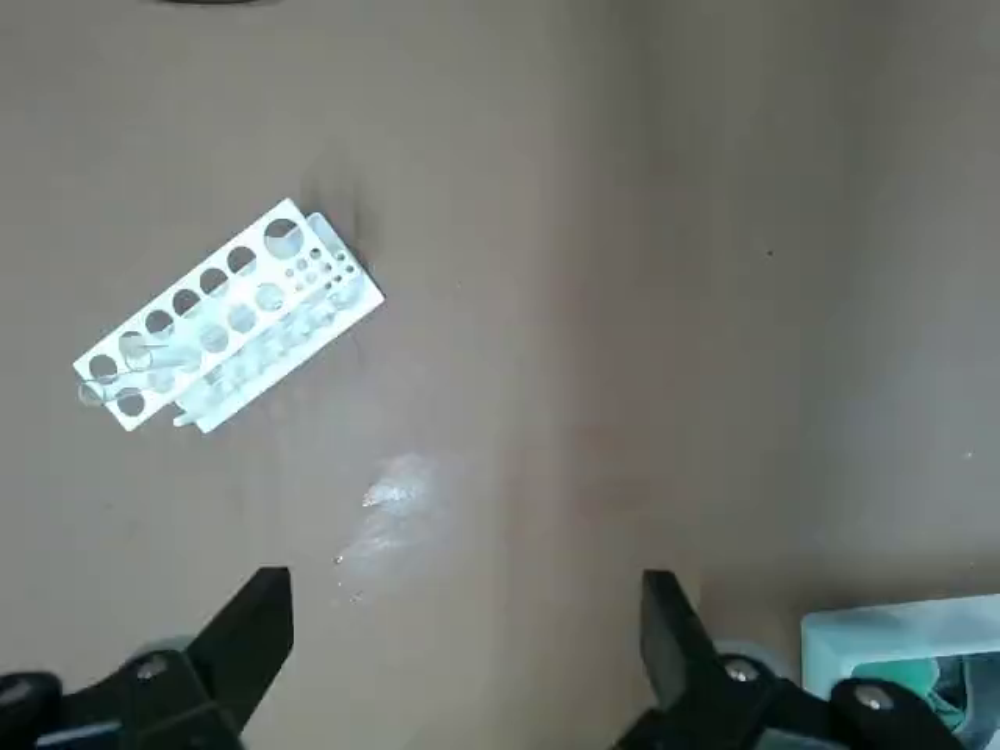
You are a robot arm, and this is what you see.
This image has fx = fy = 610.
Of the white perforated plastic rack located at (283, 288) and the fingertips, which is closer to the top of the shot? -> the white perforated plastic rack located at (283, 288)
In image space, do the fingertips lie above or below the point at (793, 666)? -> above
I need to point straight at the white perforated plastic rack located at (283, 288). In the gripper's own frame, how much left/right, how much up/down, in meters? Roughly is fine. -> left: 0.17 meters / up: 0.08 meters
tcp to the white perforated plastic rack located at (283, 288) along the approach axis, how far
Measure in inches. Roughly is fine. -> 13 inches
